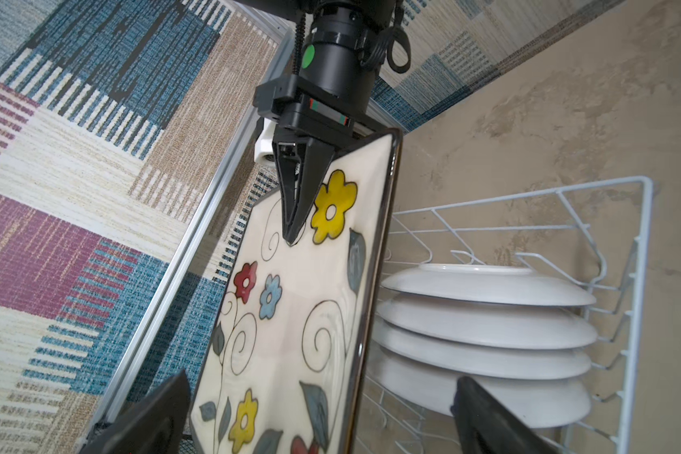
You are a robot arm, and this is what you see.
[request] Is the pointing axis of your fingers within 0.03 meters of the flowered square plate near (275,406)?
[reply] no
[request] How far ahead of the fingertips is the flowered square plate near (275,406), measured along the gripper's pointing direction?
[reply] about 40 millimeters
